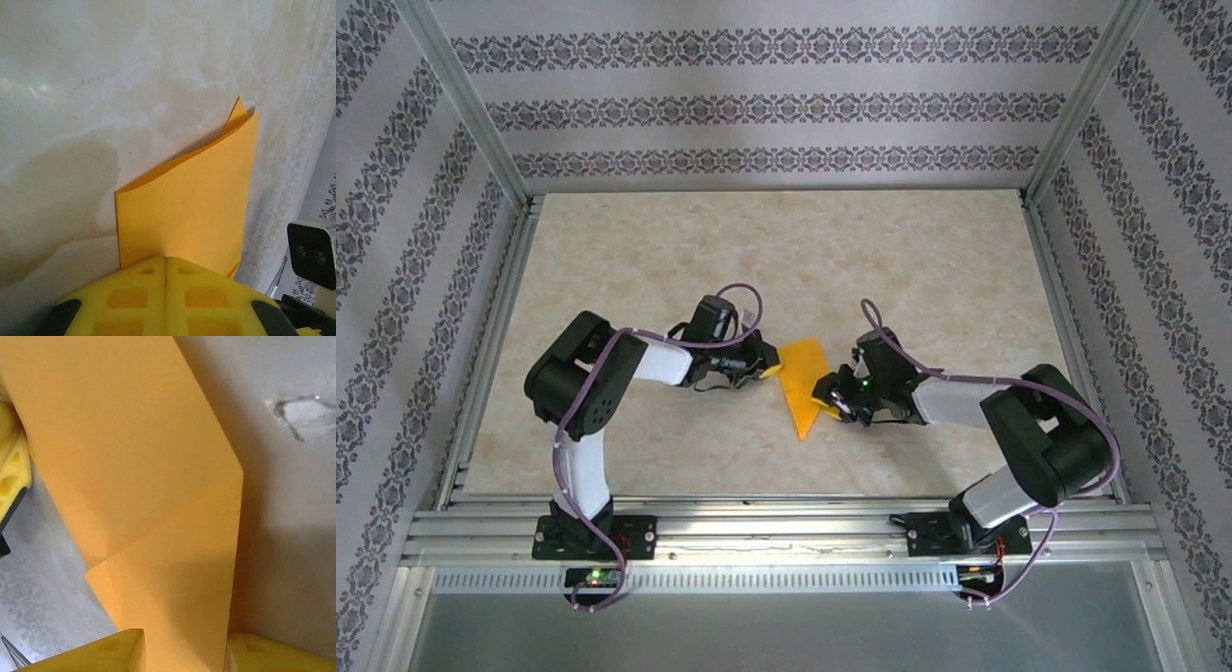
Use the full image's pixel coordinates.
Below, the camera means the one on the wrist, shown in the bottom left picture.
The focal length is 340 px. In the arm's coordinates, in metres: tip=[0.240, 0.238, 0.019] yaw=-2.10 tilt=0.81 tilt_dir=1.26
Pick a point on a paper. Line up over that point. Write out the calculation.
Paper: pixel (137, 477)
Spot straight below the gripper: (191, 639)
Offset right in the picture ≈ -0.023 m
Offset up in the picture ≈ 0.041 m
Picture right, in the arm's axes = (cos(yaw), sin(yaw)) = (cos(-2.10), sin(-2.10)) = (-0.505, -0.863)
Picture up, in the arm's axes = (-sin(yaw), cos(yaw)) = (0.863, -0.505)
Move = offset right · picture right + offset up · picture up = -0.023 · (-0.505, -0.863) + 0.041 · (0.863, -0.505) = (0.047, -0.001) m
Target = tip + move = (0.240, 0.238) + (0.047, -0.001) = (0.287, 0.237) m
Length of the move = √(0.047² + (-0.001)²) = 0.047 m
Already lined up (within 0.02 m)? 0.047 ≥ 0.02, so no
